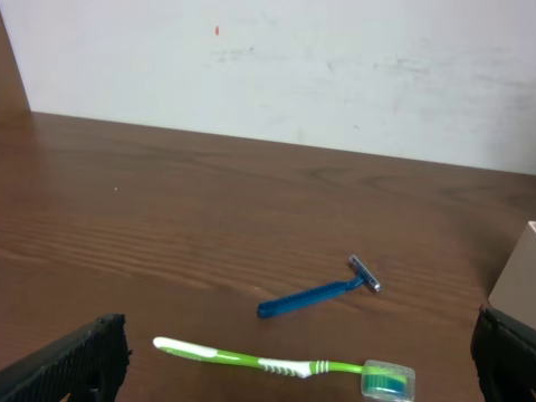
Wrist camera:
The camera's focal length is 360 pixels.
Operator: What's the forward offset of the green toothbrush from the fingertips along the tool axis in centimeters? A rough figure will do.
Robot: 10 centimetres
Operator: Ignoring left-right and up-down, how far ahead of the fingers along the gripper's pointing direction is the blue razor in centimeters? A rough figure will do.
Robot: 18 centimetres
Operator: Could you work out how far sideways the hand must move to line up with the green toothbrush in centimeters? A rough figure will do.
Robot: 7 centimetres right
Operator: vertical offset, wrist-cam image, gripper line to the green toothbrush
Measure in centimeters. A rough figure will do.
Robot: 15 centimetres down
